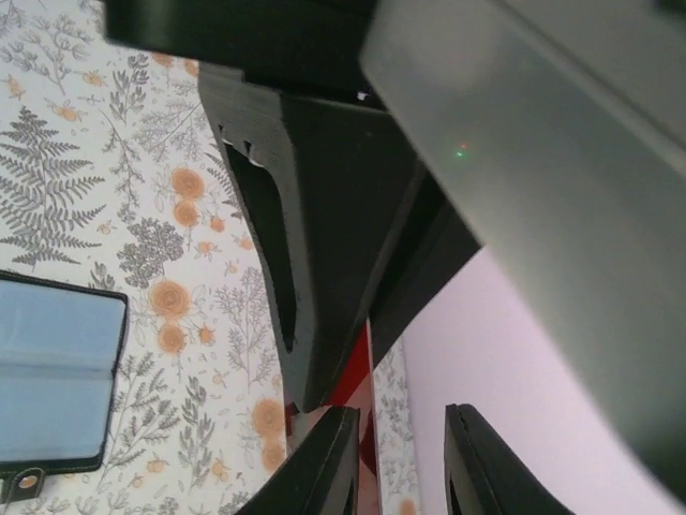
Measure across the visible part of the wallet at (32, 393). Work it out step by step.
Actual size ~ 15.7 cm
Edge pixels: (17, 477), (53, 281)
Size in pixels = sqrt((53 - 17)**2 + (477 - 281)**2) = 199 px
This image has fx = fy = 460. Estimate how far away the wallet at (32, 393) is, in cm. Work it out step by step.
Distance from the camera = focal length * actual size / size in pixels = 460 * 15.7 / 199 = 36.3 cm
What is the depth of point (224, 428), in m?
0.481
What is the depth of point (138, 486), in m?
0.403
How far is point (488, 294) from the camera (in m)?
0.681
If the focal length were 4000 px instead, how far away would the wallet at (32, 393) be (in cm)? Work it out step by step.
Distance from the camera = focal length * actual size / size in pixels = 4000 * 15.7 / 199 = 315.6 cm
